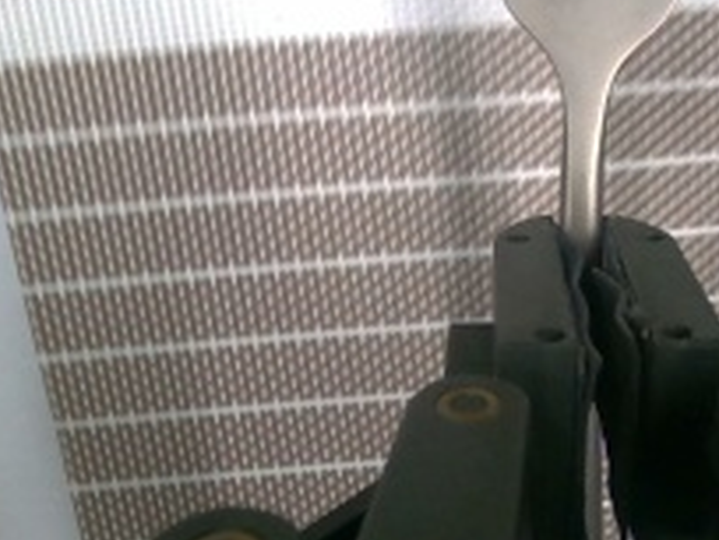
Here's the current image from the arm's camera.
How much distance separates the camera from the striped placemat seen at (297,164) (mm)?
Around 134 mm.
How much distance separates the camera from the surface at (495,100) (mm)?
Around 126 mm.
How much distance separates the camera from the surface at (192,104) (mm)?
Around 134 mm.
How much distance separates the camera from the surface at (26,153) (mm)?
Around 140 mm.
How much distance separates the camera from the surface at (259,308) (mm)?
Around 143 mm.
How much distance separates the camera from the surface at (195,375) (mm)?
Around 148 mm.
